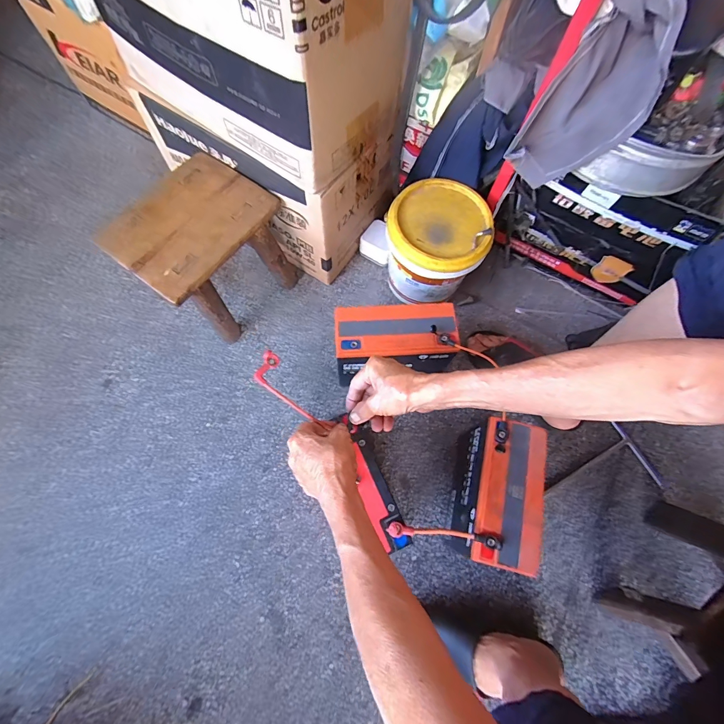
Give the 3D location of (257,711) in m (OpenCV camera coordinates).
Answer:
(-0.147, 0.489, 0.509)

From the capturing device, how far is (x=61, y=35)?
73.2 centimetres

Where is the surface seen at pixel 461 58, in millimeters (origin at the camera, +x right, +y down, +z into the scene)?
(150, -460, 551)

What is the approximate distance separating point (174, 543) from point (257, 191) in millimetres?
578

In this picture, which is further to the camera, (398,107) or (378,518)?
(398,107)

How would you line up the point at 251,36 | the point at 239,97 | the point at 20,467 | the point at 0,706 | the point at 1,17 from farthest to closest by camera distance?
the point at 1,17, the point at 20,467, the point at 0,706, the point at 239,97, the point at 251,36

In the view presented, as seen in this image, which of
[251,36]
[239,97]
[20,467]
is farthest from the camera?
[20,467]

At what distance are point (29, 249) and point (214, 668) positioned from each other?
0.87 meters

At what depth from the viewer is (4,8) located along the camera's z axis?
1079 millimetres

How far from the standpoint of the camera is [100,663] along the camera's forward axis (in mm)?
520

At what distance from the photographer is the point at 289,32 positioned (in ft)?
1.14

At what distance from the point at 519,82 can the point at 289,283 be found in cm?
49.7

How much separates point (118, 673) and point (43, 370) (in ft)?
1.68

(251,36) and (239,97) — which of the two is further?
(239,97)

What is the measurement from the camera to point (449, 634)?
499 mm

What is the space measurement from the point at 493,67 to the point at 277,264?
43.6cm

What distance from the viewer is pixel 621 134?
1.591 feet

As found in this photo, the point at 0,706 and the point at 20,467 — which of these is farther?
the point at 20,467

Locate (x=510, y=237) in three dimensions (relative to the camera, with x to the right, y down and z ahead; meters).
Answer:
(0.311, -0.261, 0.760)

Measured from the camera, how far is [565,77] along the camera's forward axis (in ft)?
1.48

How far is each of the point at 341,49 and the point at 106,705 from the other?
889 mm

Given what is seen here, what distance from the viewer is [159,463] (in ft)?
2.02

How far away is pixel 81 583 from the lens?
0.55 meters
